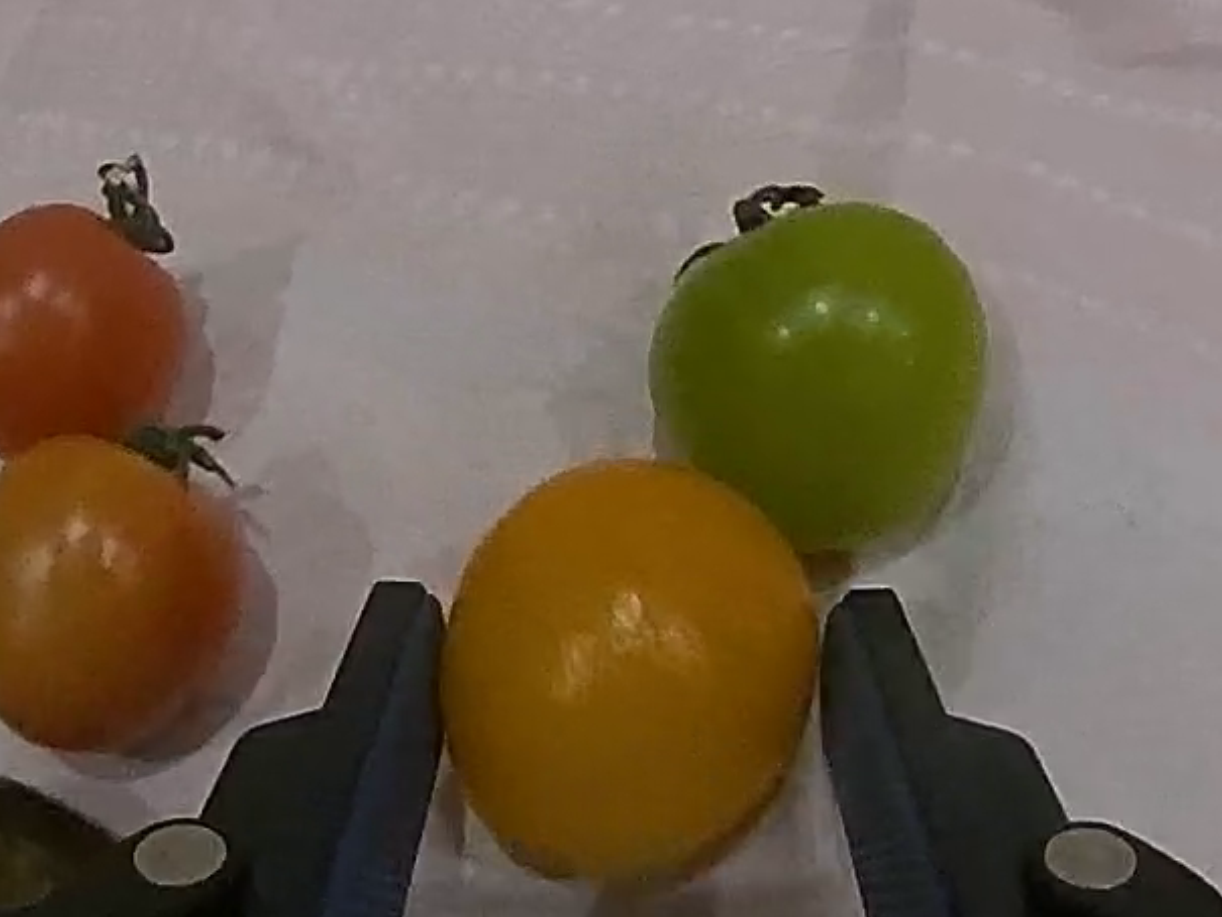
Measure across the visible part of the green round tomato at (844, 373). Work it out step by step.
Actual span ~ 3.4 cm
Edges: (694, 262), (961, 460)
Span in the image = sqrt((961 - 694)**2 + (460 - 262)**2) = 332 px
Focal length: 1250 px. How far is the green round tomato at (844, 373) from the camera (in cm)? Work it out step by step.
Distance = focal length * actual span / span in the image = 1250 * 3.4 / 332 = 12.8 cm
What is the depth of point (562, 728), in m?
0.103
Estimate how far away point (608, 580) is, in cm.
10.7
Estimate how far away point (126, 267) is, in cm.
13.5
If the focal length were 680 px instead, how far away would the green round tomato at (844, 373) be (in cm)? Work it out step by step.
Distance = focal length * actual span / span in the image = 680 * 3.4 / 332 = 7.0 cm
